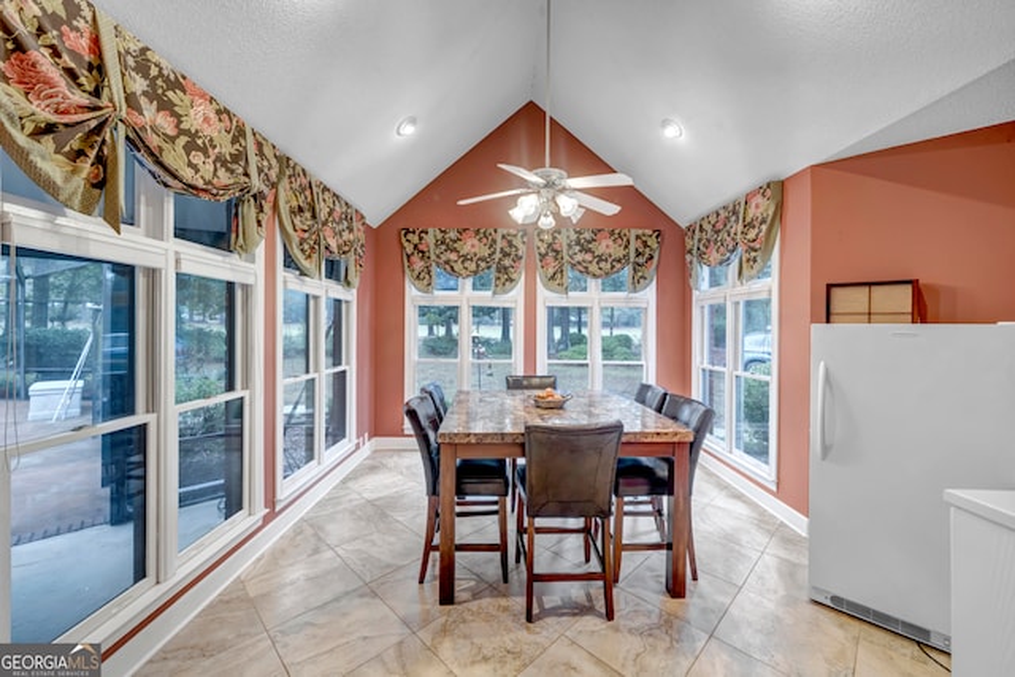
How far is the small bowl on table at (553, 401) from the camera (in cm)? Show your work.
Edge pixels: (533, 400), (568, 400)
Physical size ≈ 23.7 cm
Size in pixels = 568 - 533 = 35 px
Focal length ≈ 410 px
Depth = focal length · physical size / size in pixels = 410 · 23.7 / 35 = 277.6 cm
